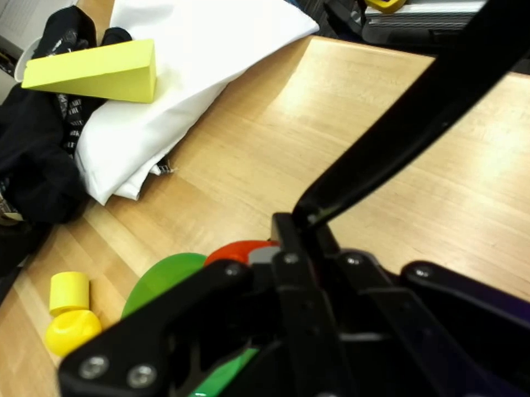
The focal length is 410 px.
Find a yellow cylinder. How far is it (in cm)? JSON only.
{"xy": [69, 299], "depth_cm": 40.0}
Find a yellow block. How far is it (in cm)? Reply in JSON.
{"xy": [108, 72], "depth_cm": 42.0}
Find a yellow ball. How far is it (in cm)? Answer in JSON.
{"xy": [74, 328], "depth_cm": 37.2}
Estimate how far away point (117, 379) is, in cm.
8.0
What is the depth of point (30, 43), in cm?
68.1
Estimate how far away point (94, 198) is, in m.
0.449
